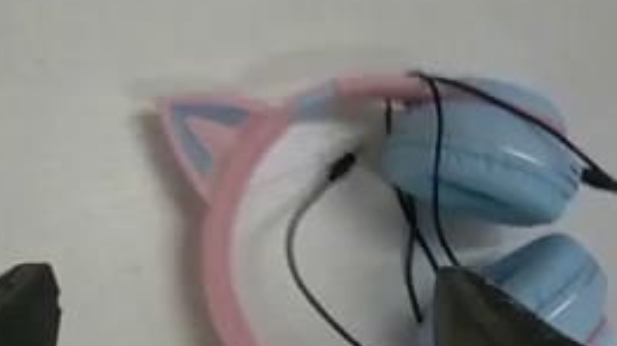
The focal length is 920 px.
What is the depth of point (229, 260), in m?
0.422
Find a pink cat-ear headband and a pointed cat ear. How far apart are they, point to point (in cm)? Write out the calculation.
Pink cat-ear headband: pixel (493, 158), depth ≈ 40.5 cm
Pointed cat ear: pixel (201, 125), depth ≈ 43.2 cm
Gap in the image plane ≈ 13.2 cm
Depth gap = 43.2 - 40.5 = 2.7 cm
Straight-line distance = sqrt(gap in the image plane^2 + depth gap^2) = sqrt(13.2^2 + 2.7^2) = 13.5 cm
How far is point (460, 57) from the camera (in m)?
0.483
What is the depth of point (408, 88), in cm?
43.5
